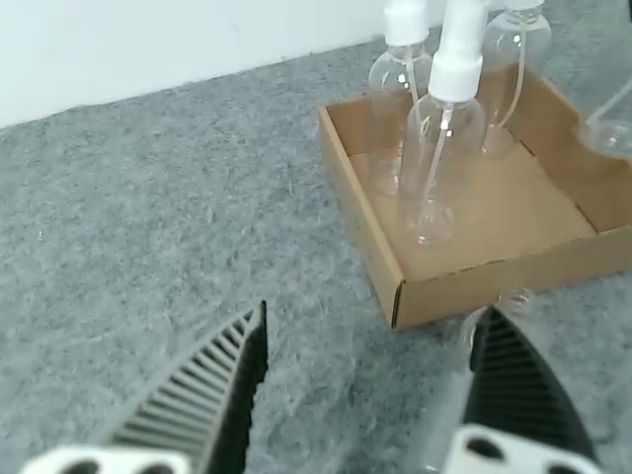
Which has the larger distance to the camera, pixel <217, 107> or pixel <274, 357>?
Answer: I'd go with pixel <217, 107>.
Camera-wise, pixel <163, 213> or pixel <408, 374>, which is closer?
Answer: Pixel <408, 374> is nearer the lens.
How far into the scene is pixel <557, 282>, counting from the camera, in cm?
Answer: 26.8 cm or so.
